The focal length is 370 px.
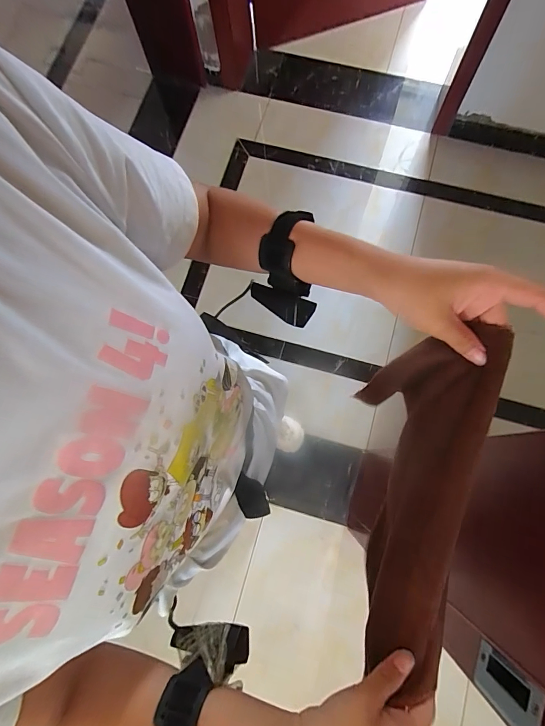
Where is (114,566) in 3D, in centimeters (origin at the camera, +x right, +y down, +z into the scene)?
(-9.3, 12.1, 21.9)

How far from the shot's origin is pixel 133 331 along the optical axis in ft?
0.704

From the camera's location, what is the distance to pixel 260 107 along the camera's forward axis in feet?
5.743

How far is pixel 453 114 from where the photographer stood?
150.4cm

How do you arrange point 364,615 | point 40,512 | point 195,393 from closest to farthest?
point 40,512
point 195,393
point 364,615

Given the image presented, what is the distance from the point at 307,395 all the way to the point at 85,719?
45.80 inches

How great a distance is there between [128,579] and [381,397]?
12.59 inches

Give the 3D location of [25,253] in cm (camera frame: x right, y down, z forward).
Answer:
(-11.5, -5.1, 18.0)

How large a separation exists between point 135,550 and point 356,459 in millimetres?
1188

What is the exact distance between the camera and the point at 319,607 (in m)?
1.295

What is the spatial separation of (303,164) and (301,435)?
1173 millimetres

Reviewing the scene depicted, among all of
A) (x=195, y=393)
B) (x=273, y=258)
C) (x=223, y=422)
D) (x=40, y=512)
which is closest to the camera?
(x=40, y=512)

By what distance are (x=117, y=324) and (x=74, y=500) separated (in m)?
0.098

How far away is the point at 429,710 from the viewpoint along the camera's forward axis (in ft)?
0.918

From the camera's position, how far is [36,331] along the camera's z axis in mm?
183

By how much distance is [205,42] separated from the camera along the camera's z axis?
1.573m

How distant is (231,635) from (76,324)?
0.310m

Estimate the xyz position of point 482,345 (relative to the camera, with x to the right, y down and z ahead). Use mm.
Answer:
(164, -13, 282)

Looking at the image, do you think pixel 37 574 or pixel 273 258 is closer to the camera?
pixel 37 574

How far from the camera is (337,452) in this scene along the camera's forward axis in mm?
1358

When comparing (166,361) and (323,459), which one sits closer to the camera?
(166,361)

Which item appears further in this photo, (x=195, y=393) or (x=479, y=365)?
(x=479, y=365)

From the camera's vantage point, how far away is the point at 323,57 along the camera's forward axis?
1.698 metres
